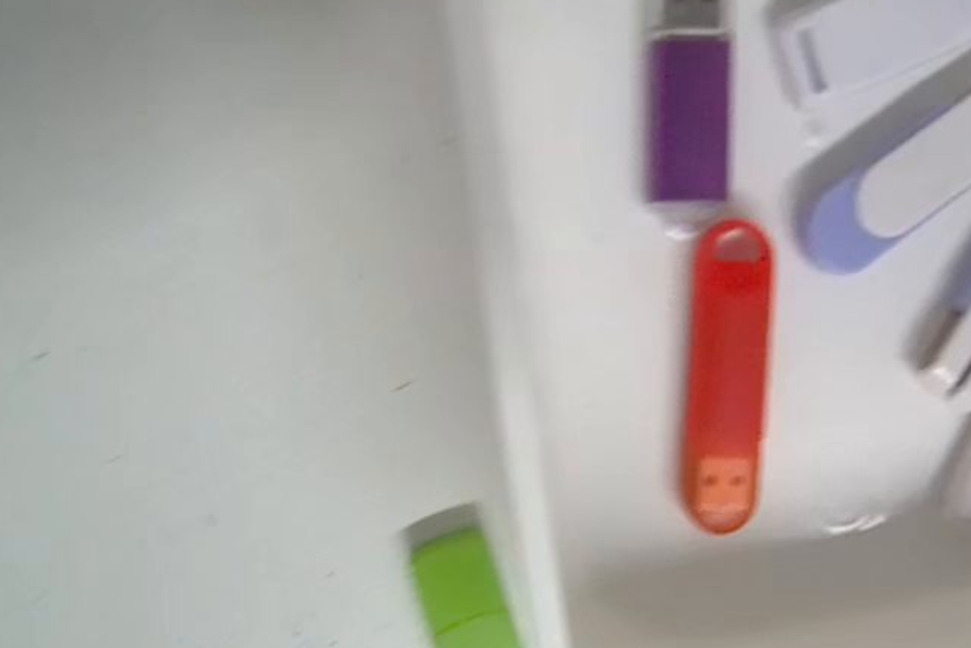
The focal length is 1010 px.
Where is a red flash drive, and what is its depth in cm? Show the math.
Location: (735, 251)
Edges: (719, 533), (736, 218)
Apparent span = √((736 − 719)² + (533 − 218)²) = 315 px
Real span ≈ 6.5 cm
Depth = focal length × real span ÷ apparent span = 1010 × 6.5 ÷ 315 = 20.8 cm
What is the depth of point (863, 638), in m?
0.24
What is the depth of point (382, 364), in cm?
21.2
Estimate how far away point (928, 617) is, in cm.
24.5
